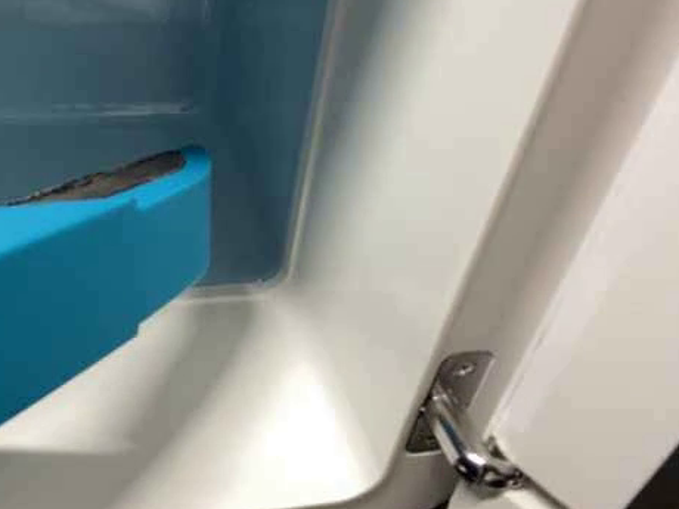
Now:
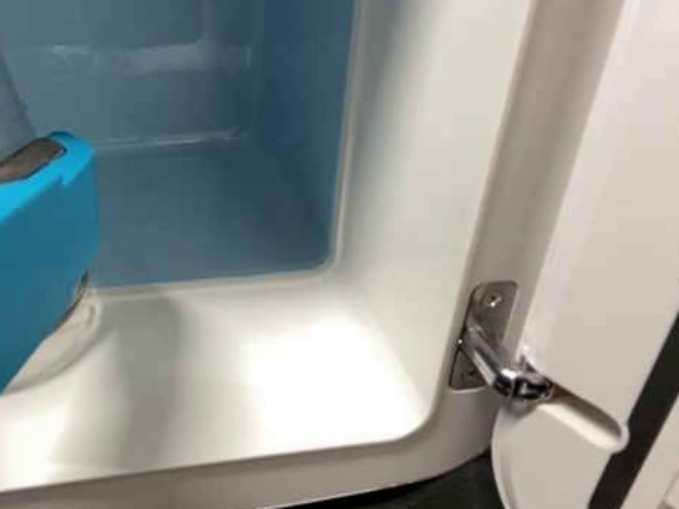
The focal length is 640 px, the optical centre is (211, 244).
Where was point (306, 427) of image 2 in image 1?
[246, 483]
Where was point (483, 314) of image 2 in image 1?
[451, 382]
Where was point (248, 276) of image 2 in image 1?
[191, 286]
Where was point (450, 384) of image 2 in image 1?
[407, 447]
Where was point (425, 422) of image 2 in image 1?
[378, 484]
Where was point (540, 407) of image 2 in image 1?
[506, 495]
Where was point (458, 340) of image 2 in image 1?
[421, 407]
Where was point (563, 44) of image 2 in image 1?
[588, 109]
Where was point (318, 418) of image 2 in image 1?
[260, 472]
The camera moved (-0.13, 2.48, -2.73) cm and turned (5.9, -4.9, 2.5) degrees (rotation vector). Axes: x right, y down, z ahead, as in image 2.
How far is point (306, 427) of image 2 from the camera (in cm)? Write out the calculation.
Match in image 1: (246, 483)
Lens distortion: small
Corrected for the turn = (246, 483) rotated by (-5.9, 4.9, -2.5) degrees = (317, 561)
Parallax in y = 561 - 427 = 134 px
Pixels from centre = 561 - 244 = 317 px
Depth = (focal length * move down - pixels from centre * move ahead) / parallax = (640 * 2.48 - 317 * (-2.73)) / 134 = (1587.2 - (-865.41)) / 134 = 2452.61 / 134 = 18.3 cm
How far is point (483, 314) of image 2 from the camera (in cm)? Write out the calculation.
Match in image 1: (451, 382)
Lens distortion: small
Corrected for the turn = (451, 382) rotated by (-5.9, 4.9, -2.5) degrees = (531, 447)
Parallax in y = 447 - 314 = 133 px
Pixels from centre = 447 - 244 = 203 px
Depth = (focal length * move down - pixels from centre * move ahead) / parallax = (640 * 2.48 - 203 * (-2.73)) / 133 = (1587.2 - (-554.19)) / 133 = 2141.39 / 133 = 16.1 cm
